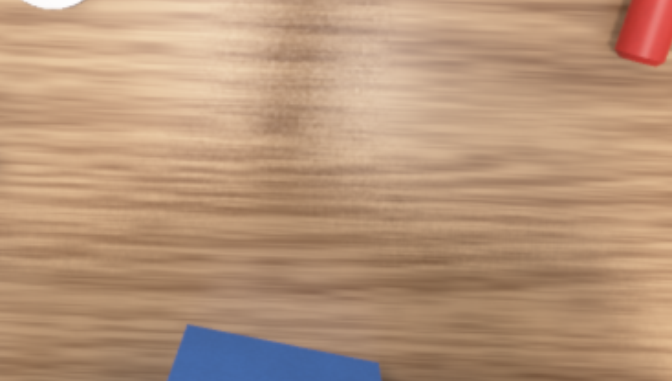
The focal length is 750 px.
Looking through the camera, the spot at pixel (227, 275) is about 13.5 centimetres away.
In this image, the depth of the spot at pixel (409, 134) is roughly 12.8 centimetres.
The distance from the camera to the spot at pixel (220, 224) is 13.2 centimetres.
